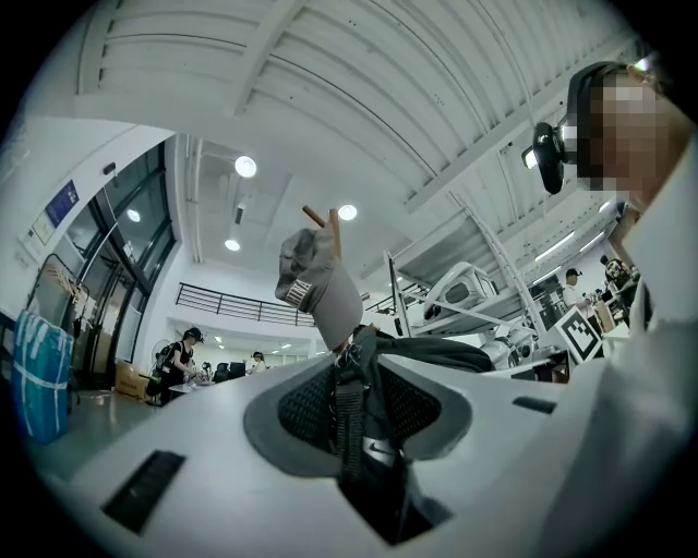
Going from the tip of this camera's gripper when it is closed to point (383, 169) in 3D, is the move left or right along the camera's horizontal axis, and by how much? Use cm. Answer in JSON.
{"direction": "right", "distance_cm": 30.1}

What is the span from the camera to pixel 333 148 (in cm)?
123.1

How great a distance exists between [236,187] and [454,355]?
5.134m

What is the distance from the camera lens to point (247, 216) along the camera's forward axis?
4.250 m

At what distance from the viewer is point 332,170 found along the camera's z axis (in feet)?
4.349

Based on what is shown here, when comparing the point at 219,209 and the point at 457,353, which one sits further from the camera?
the point at 219,209

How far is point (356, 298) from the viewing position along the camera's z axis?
27.4 centimetres

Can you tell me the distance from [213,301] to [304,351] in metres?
3.794

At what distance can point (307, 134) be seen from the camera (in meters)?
1.077

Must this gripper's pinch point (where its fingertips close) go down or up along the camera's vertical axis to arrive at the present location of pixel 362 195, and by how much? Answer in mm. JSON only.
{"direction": "up", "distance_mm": 863}

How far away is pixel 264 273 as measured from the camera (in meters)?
6.226

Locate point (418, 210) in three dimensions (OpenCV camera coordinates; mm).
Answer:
(772, -764, 1776)

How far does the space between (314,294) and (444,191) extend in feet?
6.190

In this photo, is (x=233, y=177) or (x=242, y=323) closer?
(x=233, y=177)

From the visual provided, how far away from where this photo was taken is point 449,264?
109.7 centimetres

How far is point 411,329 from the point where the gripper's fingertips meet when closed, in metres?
0.854

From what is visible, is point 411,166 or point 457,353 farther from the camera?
point 411,166

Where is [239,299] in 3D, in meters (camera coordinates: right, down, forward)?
(-3.918, 0.807, 5.045)

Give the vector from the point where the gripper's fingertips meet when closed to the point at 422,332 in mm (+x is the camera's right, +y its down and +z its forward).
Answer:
(370, 253, 708)

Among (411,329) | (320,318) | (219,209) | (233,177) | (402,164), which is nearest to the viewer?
(320,318)

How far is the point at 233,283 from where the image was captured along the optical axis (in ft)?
17.031

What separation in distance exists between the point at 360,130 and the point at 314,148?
0.421 meters

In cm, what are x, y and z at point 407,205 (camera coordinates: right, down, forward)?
(64.9, -83.3, 179.6)

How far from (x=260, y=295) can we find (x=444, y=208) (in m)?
6.125

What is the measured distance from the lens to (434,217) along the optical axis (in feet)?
6.700

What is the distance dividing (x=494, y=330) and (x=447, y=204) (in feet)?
6.263

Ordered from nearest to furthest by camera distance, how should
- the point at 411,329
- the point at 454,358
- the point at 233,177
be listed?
the point at 454,358 < the point at 411,329 < the point at 233,177
